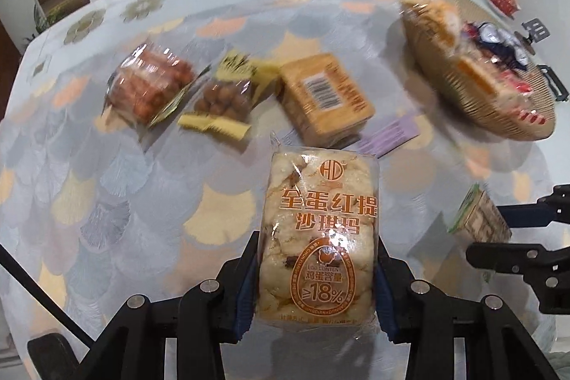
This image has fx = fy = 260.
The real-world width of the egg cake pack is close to four centimetres.
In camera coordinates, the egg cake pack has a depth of nine centimetres.
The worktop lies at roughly seventeen centimetres from the camera.
